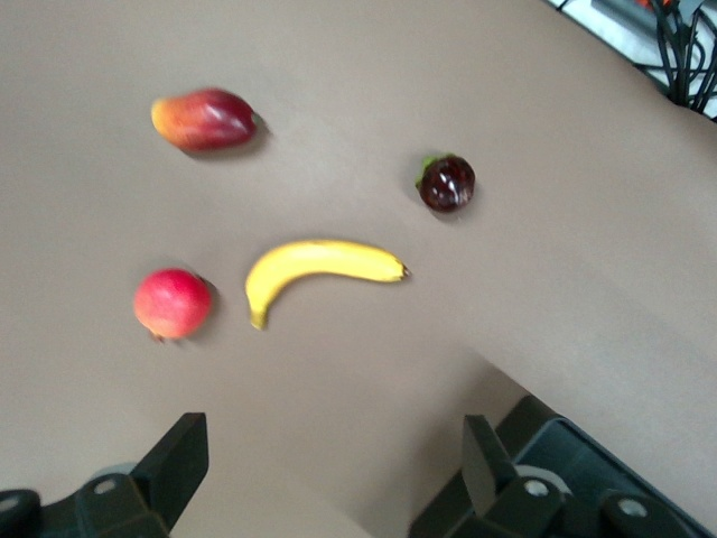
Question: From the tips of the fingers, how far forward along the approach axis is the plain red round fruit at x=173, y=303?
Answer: 30.7 centimetres.

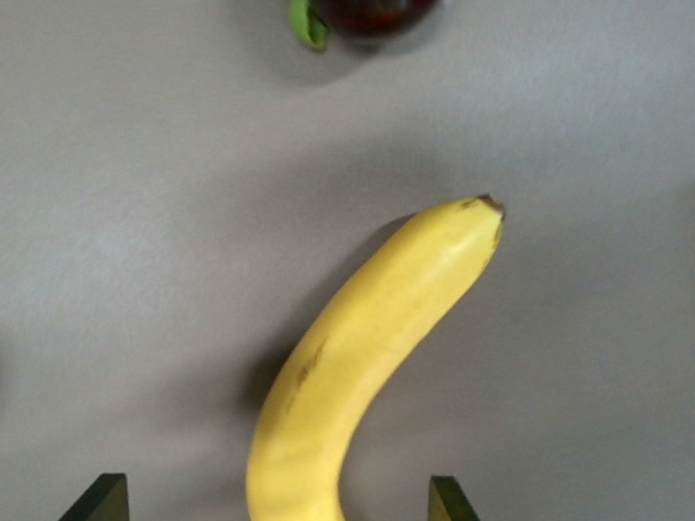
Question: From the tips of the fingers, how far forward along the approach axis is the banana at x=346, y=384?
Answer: 3.8 centimetres.

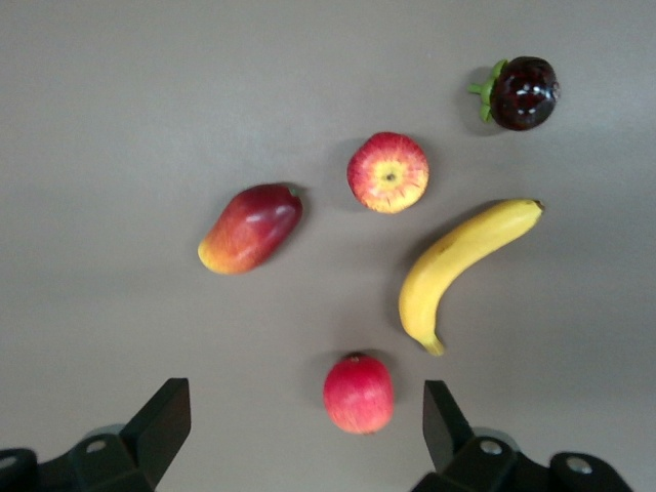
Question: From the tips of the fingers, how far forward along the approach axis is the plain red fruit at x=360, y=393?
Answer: 23.1 centimetres.

